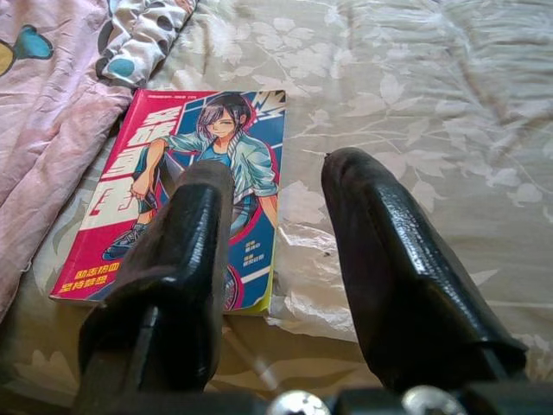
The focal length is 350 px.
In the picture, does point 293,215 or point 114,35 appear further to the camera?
point 114,35

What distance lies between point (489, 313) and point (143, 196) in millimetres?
241

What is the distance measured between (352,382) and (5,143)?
32.2 cm

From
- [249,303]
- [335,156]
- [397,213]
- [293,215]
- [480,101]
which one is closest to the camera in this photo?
[397,213]

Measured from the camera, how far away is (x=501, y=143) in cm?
30.8

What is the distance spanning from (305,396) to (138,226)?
0.219m

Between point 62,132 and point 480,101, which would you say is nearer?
point 62,132

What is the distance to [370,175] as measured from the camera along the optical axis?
0.074 metres

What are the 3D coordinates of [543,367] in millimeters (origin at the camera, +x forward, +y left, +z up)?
(215, -167, -102)

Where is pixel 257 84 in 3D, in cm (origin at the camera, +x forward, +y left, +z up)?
(34.8, 1.7, 12.1)

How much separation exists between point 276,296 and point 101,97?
0.766 feet

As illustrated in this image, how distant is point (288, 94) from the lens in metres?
0.340

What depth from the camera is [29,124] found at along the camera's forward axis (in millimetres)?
289

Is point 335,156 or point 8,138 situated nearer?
point 335,156

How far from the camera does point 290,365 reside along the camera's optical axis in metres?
0.222

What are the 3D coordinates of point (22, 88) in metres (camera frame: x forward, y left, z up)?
(0.316, 0.231, 0.106)

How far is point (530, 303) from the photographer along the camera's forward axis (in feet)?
0.753

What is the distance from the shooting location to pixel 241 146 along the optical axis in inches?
11.26

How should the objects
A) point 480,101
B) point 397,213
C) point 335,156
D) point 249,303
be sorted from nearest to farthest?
point 397,213 → point 335,156 → point 249,303 → point 480,101

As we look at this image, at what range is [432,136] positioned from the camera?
1.030 ft

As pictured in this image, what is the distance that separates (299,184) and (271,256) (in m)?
0.076

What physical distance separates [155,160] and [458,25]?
39.3cm

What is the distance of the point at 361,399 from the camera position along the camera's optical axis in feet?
0.168
